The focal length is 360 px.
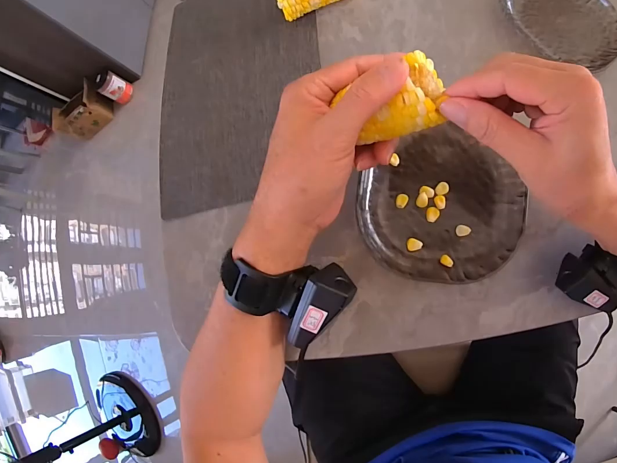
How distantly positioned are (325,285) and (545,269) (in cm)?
20.0

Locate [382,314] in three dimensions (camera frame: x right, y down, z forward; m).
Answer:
(0.065, 0.075, 0.311)

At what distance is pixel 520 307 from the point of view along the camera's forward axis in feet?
0.898

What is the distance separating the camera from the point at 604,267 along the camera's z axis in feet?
0.664

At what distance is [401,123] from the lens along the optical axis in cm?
21.4

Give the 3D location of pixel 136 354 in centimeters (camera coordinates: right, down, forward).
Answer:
(-183.5, 123.8, 325.8)

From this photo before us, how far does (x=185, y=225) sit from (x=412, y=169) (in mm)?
239

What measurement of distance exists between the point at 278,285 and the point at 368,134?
0.122 metres

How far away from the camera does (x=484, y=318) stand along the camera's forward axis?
28.1cm

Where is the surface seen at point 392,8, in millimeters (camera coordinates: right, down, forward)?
(78, -237, 320)

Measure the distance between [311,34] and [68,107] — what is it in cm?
143.0

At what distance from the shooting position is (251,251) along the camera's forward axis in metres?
0.246

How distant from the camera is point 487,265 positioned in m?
0.273

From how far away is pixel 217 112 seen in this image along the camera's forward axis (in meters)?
0.366

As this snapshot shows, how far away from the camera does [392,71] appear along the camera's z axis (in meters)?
0.191

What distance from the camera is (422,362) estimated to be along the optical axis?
1.884ft
